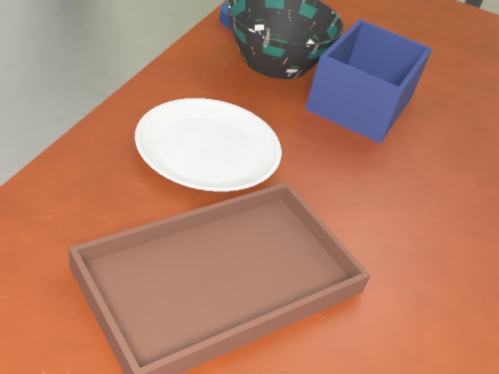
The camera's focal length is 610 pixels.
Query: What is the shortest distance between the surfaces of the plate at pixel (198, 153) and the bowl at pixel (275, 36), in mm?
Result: 92 millimeters.
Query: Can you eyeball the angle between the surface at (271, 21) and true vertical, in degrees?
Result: 27 deg.
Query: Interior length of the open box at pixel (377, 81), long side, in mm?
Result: 126 millimeters.
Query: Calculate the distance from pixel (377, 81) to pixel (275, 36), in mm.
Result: 233 millimeters.
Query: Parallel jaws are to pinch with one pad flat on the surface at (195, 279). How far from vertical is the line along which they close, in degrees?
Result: 0 deg.
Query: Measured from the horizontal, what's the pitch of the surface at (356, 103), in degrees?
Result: 90 deg.
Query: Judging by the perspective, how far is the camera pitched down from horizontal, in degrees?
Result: 41 deg.
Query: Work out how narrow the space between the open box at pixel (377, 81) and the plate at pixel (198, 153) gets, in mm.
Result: 85 millimeters.
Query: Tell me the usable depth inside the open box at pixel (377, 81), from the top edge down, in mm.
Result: 72 millimeters.
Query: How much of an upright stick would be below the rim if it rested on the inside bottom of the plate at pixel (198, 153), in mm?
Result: 11 millimeters.
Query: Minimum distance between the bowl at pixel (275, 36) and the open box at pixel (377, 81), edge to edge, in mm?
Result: 5 millimeters.
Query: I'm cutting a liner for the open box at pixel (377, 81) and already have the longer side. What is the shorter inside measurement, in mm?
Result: 95 millimeters.
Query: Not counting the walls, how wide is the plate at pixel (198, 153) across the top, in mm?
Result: 155 millimeters.
